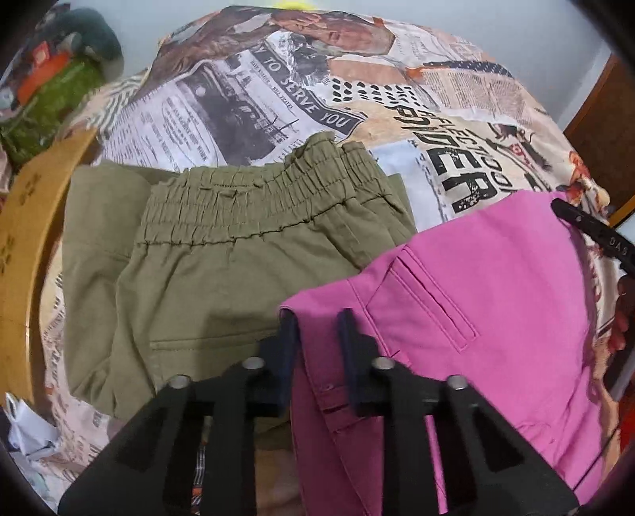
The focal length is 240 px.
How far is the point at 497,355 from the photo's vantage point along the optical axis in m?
0.09

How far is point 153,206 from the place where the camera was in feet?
0.48

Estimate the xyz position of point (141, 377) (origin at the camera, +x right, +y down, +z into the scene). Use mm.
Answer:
(-106, 73, 104)

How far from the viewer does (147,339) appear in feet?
0.38

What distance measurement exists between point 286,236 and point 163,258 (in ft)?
0.27

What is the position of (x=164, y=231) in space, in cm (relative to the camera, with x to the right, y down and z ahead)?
(-10.3, -1.7, 14.0)

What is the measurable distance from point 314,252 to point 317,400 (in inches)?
3.19

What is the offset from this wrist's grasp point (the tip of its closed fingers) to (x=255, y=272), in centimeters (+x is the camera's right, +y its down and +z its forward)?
(-3.6, -2.5, 0.7)

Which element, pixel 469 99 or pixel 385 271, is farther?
pixel 469 99

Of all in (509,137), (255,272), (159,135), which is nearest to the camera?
(255,272)

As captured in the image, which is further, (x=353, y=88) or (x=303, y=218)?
(x=353, y=88)

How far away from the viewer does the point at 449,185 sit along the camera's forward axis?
0.16 m

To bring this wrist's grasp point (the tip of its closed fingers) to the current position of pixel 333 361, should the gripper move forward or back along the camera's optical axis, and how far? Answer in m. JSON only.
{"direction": "back", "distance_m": 0.024}

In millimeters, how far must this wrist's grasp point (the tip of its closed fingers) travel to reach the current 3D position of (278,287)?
28

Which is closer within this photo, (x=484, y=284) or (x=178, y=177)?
(x=484, y=284)

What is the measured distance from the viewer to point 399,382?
0.231ft

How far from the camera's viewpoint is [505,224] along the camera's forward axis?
0.373 feet

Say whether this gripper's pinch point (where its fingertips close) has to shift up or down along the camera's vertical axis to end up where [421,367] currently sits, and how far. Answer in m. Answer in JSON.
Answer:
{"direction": "down", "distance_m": 0.018}

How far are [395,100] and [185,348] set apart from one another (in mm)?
340

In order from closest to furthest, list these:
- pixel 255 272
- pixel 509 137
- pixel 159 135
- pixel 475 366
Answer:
pixel 475 366
pixel 255 272
pixel 159 135
pixel 509 137

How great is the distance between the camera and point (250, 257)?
141mm

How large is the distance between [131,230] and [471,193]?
0.800ft

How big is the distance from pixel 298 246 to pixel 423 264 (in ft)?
0.23

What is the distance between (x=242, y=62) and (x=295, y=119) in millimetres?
119

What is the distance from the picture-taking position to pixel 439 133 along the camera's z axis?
19.4 cm

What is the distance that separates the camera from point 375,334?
111 mm

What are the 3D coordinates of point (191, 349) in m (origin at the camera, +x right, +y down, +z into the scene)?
(-0.072, 0.053, 0.118)
